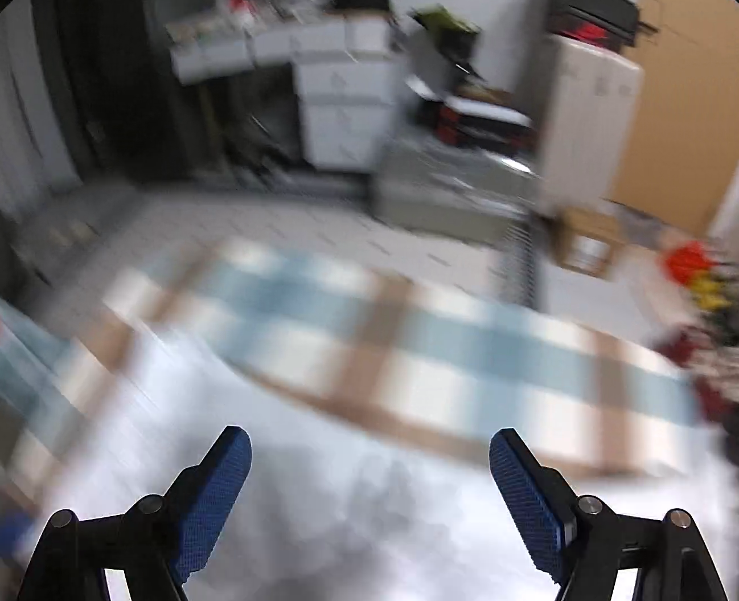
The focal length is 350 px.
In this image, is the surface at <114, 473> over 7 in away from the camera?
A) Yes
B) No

A

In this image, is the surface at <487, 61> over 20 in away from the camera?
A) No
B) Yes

B

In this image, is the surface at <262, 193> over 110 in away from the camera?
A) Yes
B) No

B

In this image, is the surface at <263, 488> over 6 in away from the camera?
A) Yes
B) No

A

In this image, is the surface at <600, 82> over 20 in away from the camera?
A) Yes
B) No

A

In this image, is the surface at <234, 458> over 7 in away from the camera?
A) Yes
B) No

B

